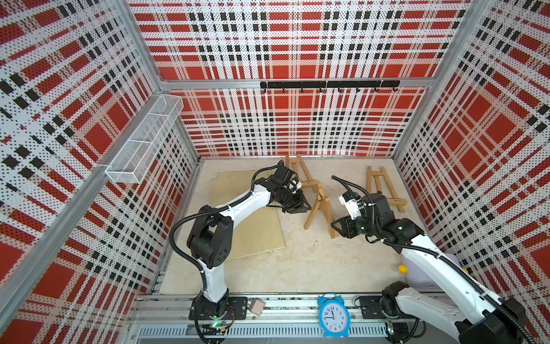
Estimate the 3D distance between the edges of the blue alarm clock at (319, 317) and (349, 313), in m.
0.101
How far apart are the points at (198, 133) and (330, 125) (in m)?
0.716
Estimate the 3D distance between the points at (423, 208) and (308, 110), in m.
0.747
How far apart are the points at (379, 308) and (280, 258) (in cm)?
39.6
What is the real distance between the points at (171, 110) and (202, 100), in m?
0.199
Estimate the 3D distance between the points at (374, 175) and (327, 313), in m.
0.714
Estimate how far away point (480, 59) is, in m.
0.725
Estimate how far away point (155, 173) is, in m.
0.901
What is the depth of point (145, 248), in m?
0.830
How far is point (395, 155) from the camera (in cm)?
122.7
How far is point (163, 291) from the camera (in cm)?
79.7
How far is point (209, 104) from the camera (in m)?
1.006
